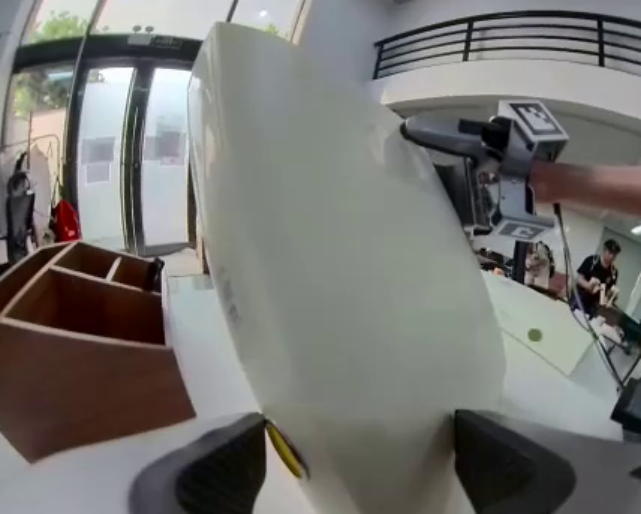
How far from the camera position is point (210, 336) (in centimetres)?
26.7

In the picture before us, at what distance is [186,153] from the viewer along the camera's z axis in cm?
267.4

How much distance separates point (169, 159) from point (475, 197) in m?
3.339

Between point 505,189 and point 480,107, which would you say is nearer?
point 505,189

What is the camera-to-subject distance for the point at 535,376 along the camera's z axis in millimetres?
198

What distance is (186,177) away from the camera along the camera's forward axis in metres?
2.762

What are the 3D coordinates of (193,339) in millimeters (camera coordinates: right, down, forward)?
(-161, 95, 256)

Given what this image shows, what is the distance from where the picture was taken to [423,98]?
2420mm

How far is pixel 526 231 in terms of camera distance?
18.2cm

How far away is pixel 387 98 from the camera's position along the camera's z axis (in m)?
2.866

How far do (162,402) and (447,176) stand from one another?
35.6 cm

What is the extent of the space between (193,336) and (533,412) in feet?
1.387

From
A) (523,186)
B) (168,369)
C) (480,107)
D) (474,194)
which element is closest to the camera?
(168,369)

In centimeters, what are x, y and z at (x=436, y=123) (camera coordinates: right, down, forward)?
(10.9, -13.9, 19.8)

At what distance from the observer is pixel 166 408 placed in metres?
0.129

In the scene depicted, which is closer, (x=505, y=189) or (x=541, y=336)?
(x=505, y=189)

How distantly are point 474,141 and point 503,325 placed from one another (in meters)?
0.343

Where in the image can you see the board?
(331, 300)
